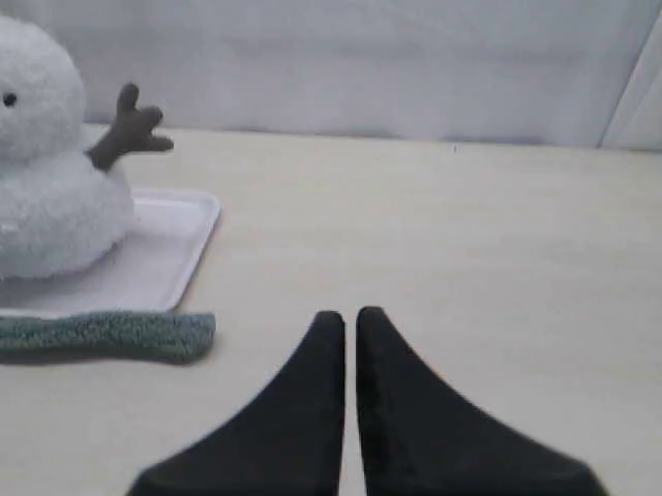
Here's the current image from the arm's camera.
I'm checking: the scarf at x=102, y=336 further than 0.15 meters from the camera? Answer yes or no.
yes
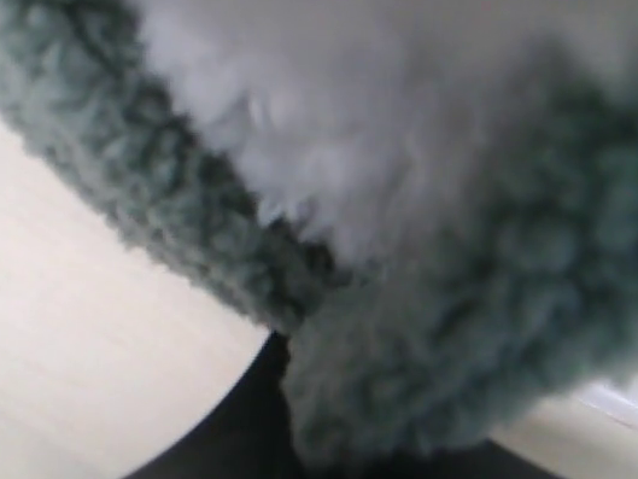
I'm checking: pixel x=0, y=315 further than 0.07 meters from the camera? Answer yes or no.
yes
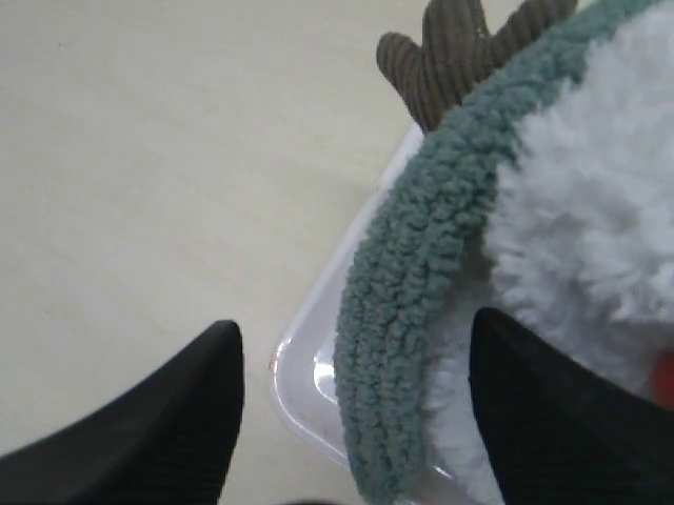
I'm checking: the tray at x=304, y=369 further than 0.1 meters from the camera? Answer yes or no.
yes
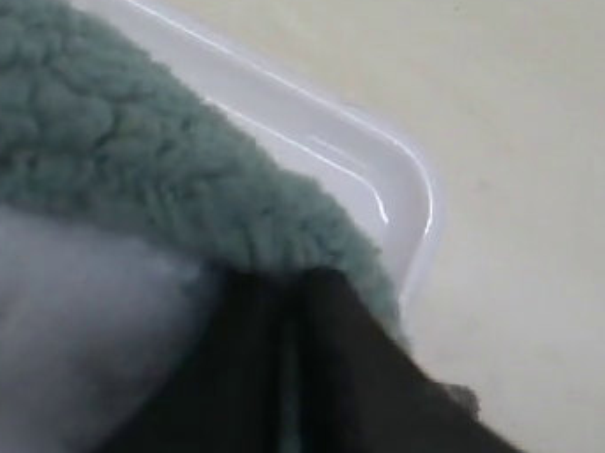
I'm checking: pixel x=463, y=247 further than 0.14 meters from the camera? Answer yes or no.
yes
